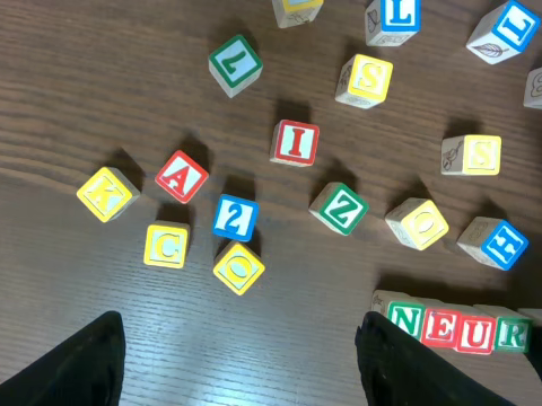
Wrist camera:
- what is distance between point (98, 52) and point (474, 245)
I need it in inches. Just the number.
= 13.3
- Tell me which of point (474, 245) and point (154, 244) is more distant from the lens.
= point (474, 245)
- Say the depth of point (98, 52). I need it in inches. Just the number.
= 11.0
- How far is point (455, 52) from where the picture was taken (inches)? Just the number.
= 12.7
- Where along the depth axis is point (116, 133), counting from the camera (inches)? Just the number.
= 11.2
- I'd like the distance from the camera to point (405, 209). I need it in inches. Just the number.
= 11.9
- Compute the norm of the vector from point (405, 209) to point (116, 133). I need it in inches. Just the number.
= 9.4
